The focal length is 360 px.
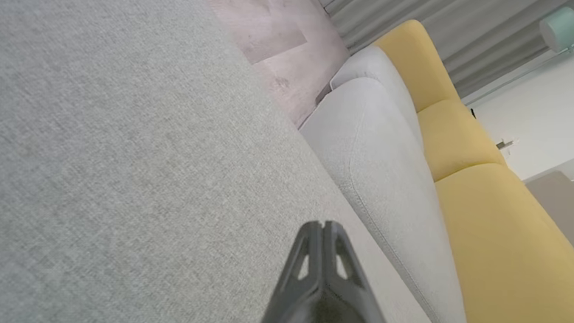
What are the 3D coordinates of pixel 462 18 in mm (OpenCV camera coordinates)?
(1595, -1297, 3278)

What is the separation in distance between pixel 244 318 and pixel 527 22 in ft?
12.852

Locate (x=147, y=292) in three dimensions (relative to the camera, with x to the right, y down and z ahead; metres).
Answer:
(-0.058, 0.054, 0.149)

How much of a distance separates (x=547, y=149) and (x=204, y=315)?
225.6cm

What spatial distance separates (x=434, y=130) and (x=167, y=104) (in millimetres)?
2194

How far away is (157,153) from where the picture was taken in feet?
0.641

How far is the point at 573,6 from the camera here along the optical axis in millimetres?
3033

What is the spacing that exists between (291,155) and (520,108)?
109.56 inches

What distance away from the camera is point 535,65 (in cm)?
307.5

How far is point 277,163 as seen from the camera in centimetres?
30.3

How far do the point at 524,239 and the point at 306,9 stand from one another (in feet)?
7.451

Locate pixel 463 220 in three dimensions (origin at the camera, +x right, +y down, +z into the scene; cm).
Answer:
(65.4, 21.4, 126.9)

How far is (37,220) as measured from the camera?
0.431ft

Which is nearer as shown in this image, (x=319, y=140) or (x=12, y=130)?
(x=12, y=130)

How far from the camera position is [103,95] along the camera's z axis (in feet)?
0.618

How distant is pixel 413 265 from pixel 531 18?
11.434 ft

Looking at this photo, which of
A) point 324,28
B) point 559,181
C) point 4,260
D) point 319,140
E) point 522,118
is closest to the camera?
point 4,260

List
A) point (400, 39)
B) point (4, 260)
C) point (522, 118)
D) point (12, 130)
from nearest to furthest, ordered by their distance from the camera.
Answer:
point (4, 260) < point (12, 130) < point (522, 118) < point (400, 39)

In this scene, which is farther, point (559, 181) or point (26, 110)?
point (559, 181)

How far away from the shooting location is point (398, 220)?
665mm

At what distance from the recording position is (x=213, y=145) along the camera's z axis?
23.9 centimetres

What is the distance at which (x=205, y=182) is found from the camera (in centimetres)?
21.3

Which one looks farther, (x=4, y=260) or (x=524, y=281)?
(x=524, y=281)
